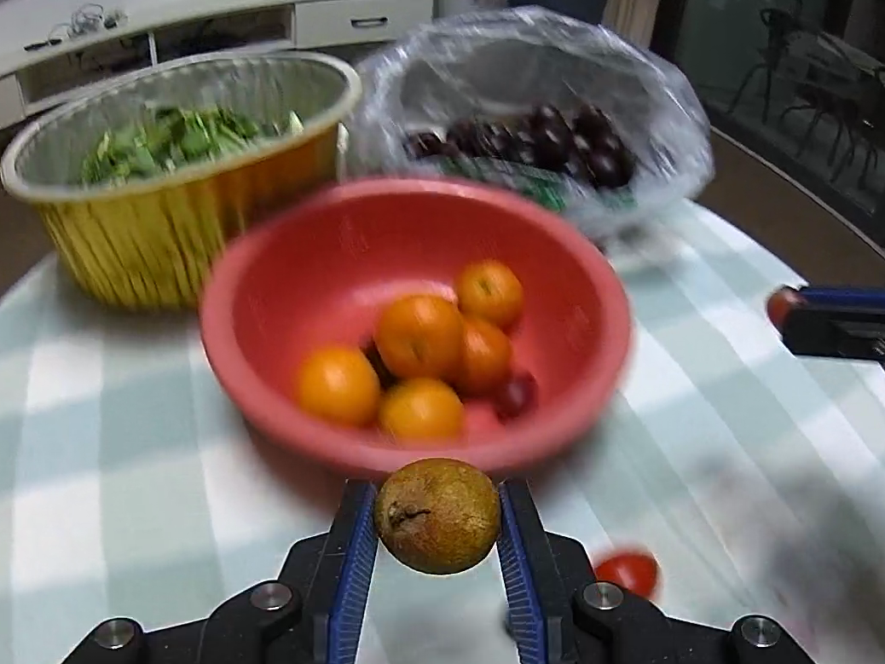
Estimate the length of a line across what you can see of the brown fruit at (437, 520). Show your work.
Actual span ≈ 2.5 cm
Endpoints: (430, 459), (444, 574)
Span in pixels = √((444 − 430)² + (574 − 459)²) = 116 px
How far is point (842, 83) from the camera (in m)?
1.634
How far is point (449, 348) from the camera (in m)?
0.226
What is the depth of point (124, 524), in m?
0.198
